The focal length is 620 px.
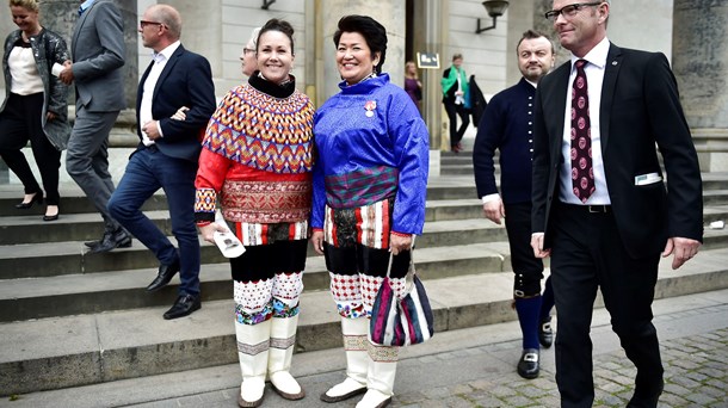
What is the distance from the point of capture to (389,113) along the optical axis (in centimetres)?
316

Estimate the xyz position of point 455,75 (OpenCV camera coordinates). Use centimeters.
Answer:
(188, -264, 1269)

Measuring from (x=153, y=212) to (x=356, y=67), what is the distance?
359 cm

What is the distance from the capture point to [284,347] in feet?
11.7

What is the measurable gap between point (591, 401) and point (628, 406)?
0.34 metres

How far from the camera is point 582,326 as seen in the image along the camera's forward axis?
2.81 meters

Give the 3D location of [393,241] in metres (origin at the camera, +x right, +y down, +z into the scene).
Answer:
(0.15, 0.19, 3.15)

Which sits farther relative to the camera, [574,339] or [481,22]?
[481,22]

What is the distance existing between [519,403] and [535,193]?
1.26 m

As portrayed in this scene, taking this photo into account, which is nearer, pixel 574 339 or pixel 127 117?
pixel 574 339

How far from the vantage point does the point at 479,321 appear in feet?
16.4

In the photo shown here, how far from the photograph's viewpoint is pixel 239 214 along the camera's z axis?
328 centimetres

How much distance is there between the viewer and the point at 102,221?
18.1 feet

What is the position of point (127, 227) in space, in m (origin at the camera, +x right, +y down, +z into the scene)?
(-1.64, 0.16, 4.28)

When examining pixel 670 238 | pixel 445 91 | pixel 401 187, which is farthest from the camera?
pixel 445 91

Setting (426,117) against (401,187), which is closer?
(401,187)

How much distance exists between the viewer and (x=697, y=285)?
6.28 meters

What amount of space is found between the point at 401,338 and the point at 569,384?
2.78 ft

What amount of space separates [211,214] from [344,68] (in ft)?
3.34

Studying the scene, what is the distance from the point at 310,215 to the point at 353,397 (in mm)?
1084

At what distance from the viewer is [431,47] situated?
539 inches

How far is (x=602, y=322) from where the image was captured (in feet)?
16.9

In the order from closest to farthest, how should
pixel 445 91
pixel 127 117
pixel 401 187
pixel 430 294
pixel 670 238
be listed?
pixel 670 238 → pixel 401 187 → pixel 430 294 → pixel 127 117 → pixel 445 91
